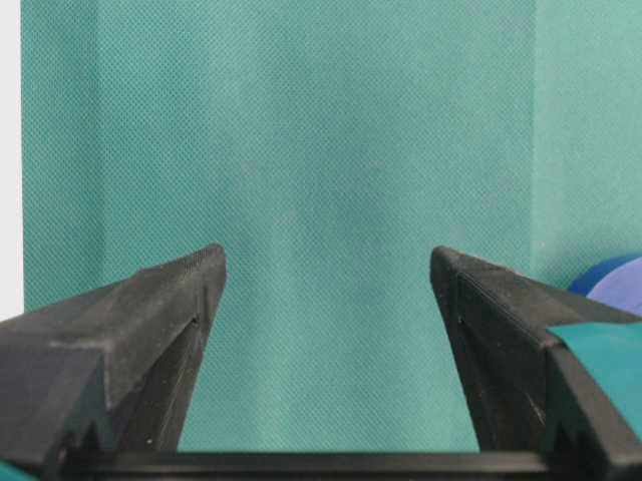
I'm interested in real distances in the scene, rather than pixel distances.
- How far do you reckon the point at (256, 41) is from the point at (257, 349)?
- 0.108 m
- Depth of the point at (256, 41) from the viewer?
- 0.226 m
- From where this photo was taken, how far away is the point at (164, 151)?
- 0.223 m
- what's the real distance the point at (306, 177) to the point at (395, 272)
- 0.046 m
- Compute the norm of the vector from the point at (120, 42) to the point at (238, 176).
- 0.063 m
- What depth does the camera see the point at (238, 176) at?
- 0.224 m
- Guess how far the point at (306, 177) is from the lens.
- 0.225 m
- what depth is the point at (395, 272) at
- 0.225 m
